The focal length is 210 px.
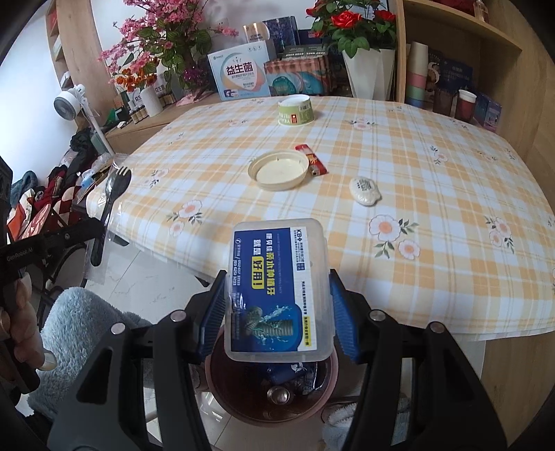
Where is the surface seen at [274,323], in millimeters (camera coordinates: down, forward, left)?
(46, 91, 2)

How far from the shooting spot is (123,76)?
2.637 feet

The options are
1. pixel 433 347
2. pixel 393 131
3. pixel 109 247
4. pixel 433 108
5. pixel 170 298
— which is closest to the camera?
pixel 433 347

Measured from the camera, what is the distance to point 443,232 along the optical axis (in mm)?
205

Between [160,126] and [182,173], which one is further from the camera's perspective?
[160,126]

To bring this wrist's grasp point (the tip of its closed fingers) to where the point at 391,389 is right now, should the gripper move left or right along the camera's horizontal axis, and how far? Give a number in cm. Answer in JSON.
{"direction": "right", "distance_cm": 3.0}

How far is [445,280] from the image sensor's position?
16.8 centimetres

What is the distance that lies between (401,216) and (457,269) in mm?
98

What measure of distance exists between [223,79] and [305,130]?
23.16 inches

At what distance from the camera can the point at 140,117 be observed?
1075 mm

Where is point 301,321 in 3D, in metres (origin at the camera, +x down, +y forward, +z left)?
(0.045, 0.091, -0.011)

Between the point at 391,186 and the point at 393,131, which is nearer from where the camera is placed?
the point at 391,186

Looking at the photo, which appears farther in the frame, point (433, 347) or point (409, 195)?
point (409, 195)

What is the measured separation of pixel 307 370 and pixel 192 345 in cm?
54.9

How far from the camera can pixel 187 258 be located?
0.260 metres

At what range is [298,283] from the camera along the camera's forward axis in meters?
0.101

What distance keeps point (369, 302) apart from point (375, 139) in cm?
30.7

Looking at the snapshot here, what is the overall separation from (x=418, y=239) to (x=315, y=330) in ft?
0.622

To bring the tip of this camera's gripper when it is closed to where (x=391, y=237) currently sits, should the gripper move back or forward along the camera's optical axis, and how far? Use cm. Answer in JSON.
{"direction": "forward", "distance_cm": 8.8}

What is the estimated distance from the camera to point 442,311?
15.3 centimetres

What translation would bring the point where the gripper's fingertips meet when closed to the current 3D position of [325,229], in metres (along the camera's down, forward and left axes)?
(-0.029, 0.112, -0.053)

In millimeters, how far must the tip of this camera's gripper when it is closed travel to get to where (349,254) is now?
112

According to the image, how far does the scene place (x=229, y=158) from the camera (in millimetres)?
383

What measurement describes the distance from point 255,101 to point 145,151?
1.263 feet

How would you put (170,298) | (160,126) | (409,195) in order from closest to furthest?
(409,195) → (170,298) → (160,126)

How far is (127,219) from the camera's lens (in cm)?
33.2

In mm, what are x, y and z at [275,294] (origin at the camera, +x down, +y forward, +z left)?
(34, 99, 1)
